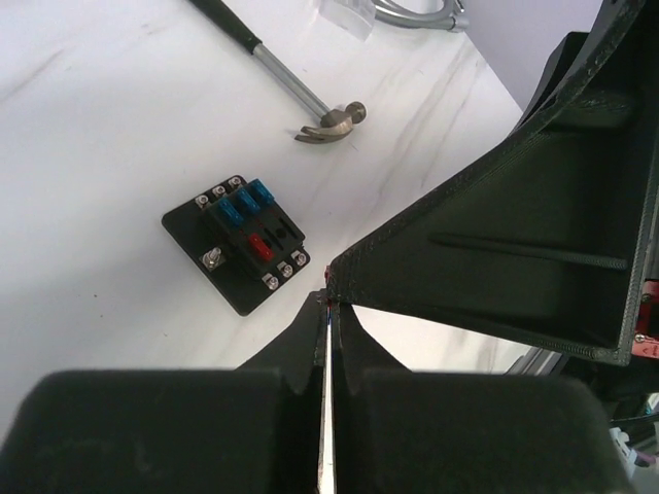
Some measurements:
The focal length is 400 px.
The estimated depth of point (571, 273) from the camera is 0.108 m.
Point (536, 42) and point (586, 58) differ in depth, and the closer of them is point (586, 58).
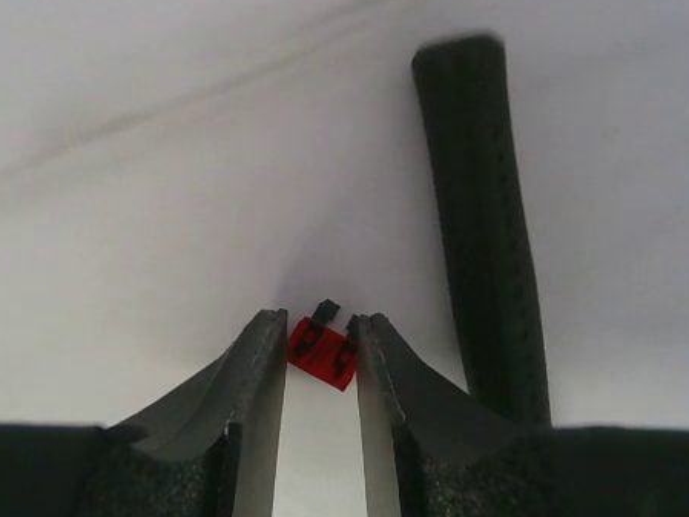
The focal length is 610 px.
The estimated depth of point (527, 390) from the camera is 0.141 m.
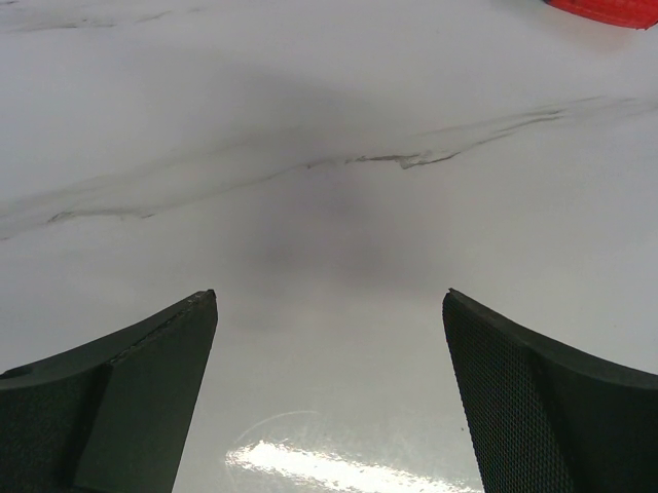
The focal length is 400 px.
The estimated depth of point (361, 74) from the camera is 0.207 m.
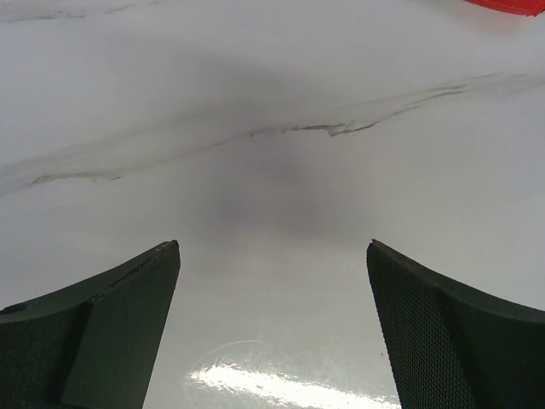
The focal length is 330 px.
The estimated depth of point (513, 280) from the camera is 0.211 m.
